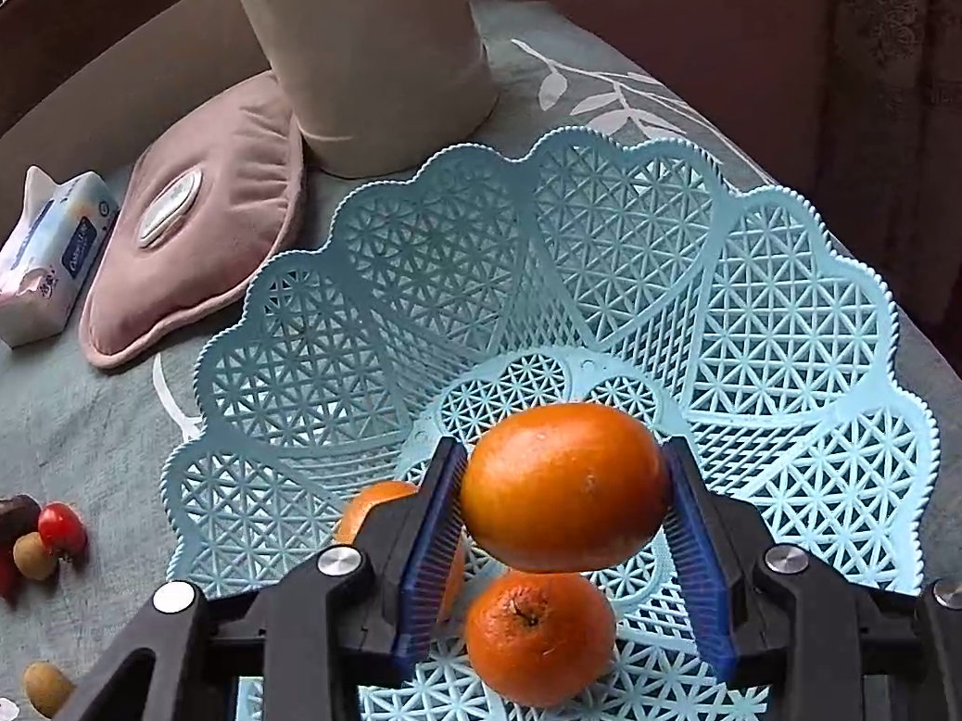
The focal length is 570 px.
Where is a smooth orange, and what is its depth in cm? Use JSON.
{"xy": [566, 483], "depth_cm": 9.8}
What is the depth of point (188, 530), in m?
0.13
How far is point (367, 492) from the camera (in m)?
0.15
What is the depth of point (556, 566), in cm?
10.1
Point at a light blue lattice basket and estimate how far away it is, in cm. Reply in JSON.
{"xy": [474, 291], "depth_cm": 21.5}
